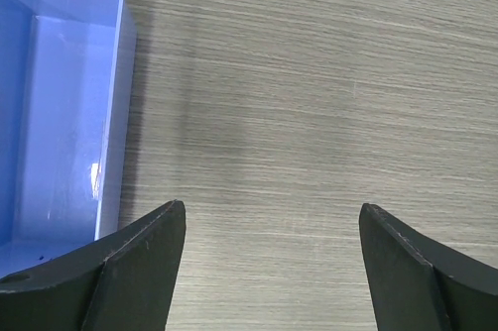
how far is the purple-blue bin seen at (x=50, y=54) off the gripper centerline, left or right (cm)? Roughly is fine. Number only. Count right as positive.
-16
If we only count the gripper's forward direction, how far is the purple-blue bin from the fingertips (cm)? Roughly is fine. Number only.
15
